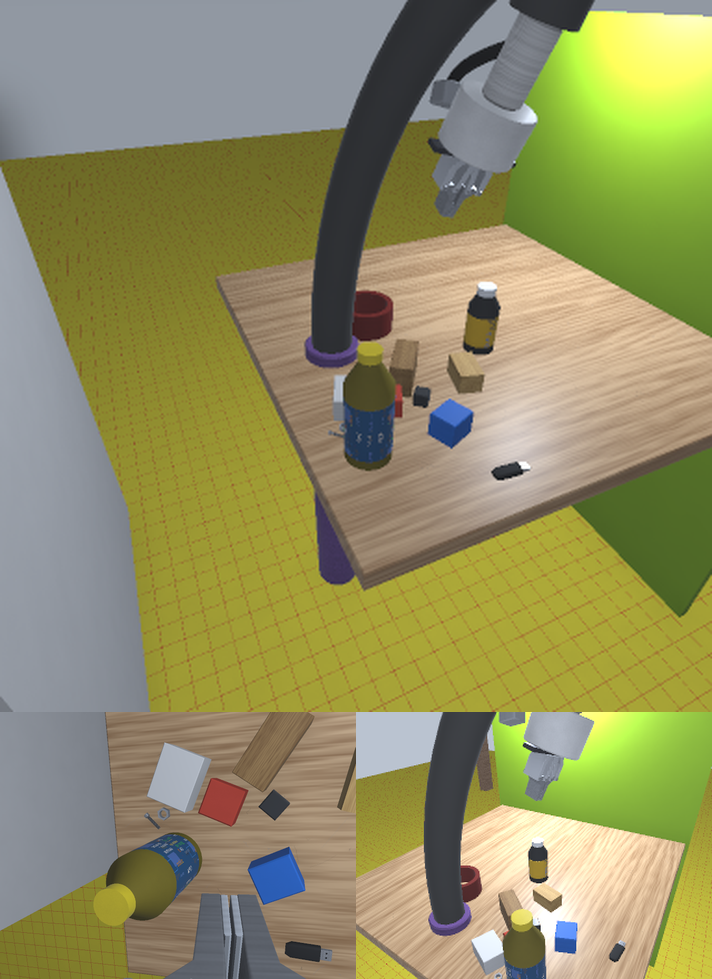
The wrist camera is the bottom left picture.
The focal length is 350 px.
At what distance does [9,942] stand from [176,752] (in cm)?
127.1

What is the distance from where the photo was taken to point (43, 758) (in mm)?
792

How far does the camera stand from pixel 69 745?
882mm

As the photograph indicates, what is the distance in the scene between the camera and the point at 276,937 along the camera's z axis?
408 mm

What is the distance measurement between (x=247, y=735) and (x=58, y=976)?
4.034ft

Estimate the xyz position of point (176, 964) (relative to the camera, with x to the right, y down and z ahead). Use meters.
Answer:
(-0.002, 0.152, 0.454)

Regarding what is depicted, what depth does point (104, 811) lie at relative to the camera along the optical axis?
1.05 m

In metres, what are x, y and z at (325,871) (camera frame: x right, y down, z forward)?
(0.158, 0.028, 0.377)

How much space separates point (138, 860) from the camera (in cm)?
30.4

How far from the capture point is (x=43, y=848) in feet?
2.61

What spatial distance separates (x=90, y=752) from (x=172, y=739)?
63.8cm

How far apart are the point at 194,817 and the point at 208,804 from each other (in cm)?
4.4

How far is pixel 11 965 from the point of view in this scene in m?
1.38

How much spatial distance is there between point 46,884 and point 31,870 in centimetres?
6.0

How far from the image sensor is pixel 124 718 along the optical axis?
0.41 meters

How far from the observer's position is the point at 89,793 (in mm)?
970

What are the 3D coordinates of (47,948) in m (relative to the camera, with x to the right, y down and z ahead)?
(-0.479, 0.377, 1.307)
